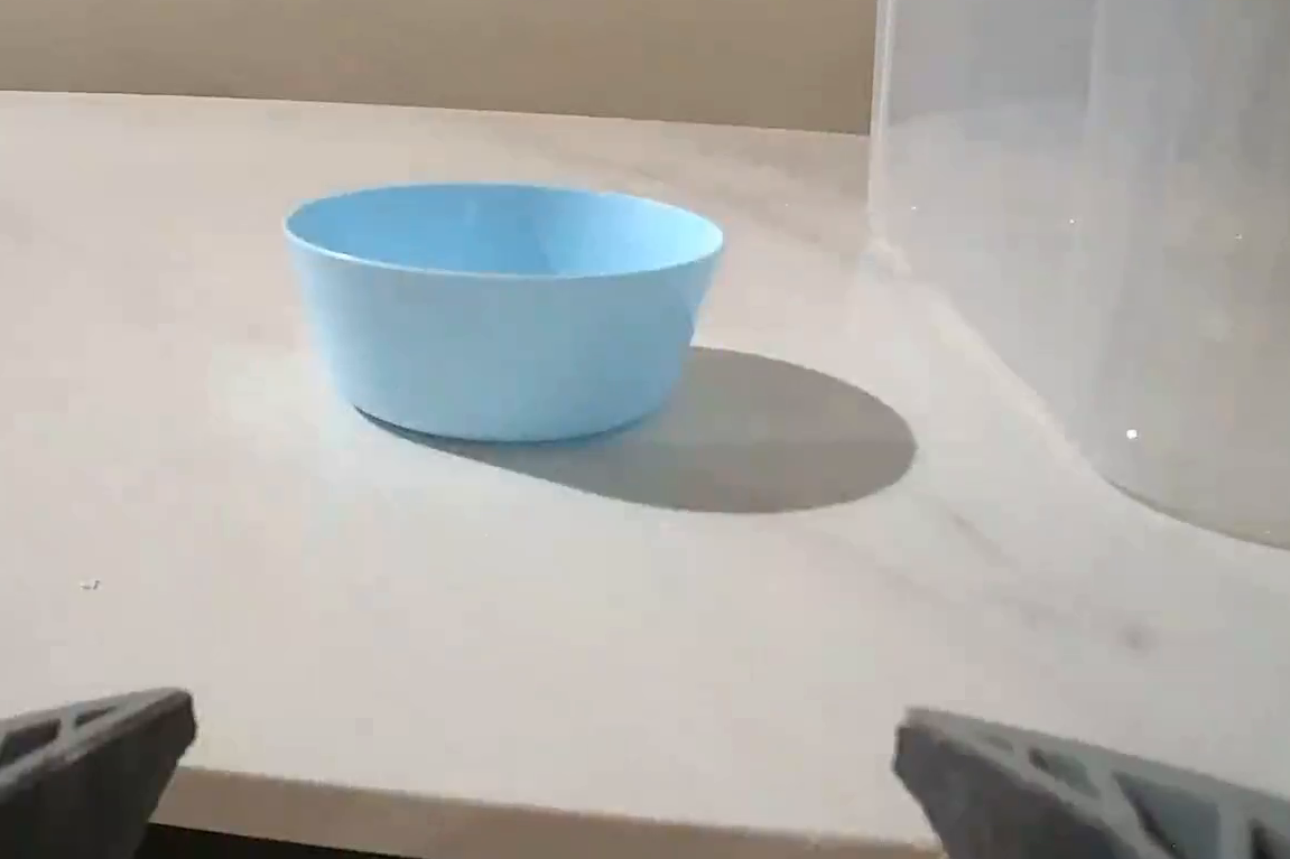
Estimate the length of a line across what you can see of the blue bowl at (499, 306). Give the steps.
Physical size: about 9.9 cm
Edge pixels: (306, 309), (698, 318)
Size in pixels = sqrt((698 - 306)^2 + (318 - 309)^2) = 392 px
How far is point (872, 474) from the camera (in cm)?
27.0
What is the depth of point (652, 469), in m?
0.266
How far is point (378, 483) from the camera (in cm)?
25.1
